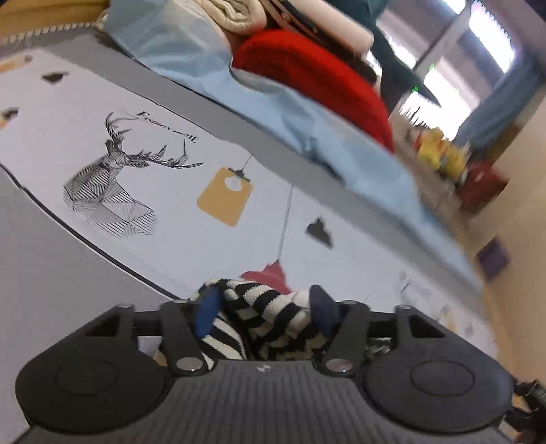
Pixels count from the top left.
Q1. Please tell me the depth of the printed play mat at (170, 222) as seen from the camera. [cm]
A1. 28.1 centimeters

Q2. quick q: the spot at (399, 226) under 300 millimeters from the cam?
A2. no

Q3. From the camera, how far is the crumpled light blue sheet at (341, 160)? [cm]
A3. 64.6 centimeters

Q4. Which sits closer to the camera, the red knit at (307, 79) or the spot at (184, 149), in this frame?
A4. the spot at (184, 149)

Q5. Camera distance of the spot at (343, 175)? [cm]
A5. 64.9 centimeters

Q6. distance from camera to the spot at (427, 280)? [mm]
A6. 574 millimeters

